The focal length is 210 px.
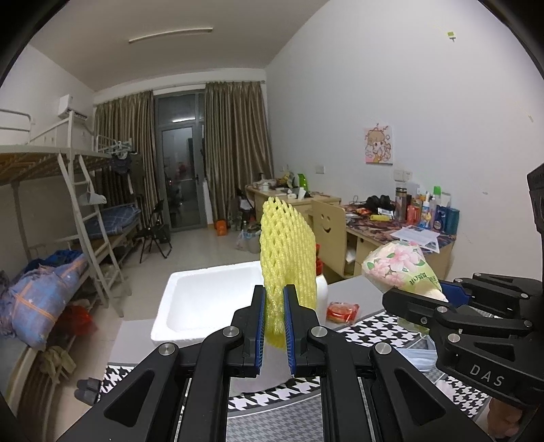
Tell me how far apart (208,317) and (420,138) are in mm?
1466

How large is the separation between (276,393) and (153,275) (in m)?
2.307

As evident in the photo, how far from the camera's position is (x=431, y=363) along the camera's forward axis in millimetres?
239

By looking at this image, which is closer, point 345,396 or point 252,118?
point 345,396

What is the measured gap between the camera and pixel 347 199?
74.23 inches

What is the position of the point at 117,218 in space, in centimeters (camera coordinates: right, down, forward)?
(-233.3, -27.9, 248.8)

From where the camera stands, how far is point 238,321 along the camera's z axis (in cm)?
8.8

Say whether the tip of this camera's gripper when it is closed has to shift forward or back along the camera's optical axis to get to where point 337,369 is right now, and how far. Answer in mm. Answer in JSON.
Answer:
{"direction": "back", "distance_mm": 73}

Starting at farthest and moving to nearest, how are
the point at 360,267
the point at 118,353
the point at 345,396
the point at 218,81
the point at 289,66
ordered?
the point at 218,81, the point at 289,66, the point at 360,267, the point at 118,353, the point at 345,396

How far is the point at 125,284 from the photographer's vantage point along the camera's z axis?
167.9 cm

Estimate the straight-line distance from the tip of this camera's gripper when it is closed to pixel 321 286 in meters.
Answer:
0.228

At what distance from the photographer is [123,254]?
2.359 meters

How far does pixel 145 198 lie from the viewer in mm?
3072

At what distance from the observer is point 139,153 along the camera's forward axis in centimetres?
279.0

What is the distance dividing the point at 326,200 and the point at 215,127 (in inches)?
98.05

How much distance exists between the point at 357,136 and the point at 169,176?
312.7cm

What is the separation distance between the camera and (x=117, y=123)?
2.489 m

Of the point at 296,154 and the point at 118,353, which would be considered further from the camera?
the point at 296,154

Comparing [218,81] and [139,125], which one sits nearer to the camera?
[139,125]

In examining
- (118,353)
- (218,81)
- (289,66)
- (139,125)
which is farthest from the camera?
(218,81)

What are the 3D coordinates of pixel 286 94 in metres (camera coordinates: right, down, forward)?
(0.195, -2.111, 2.595)

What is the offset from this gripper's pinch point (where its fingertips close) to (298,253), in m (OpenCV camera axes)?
(0.018, -0.022, 0.024)

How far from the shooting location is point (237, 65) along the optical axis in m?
2.833

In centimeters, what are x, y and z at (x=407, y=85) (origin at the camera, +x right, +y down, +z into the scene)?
(90.9, -102.8, 92.5)

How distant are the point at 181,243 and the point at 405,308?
10.822 feet

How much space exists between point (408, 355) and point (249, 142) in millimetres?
3753

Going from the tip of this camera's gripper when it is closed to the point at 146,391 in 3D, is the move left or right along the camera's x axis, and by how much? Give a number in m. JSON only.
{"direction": "left", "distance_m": 0.043}
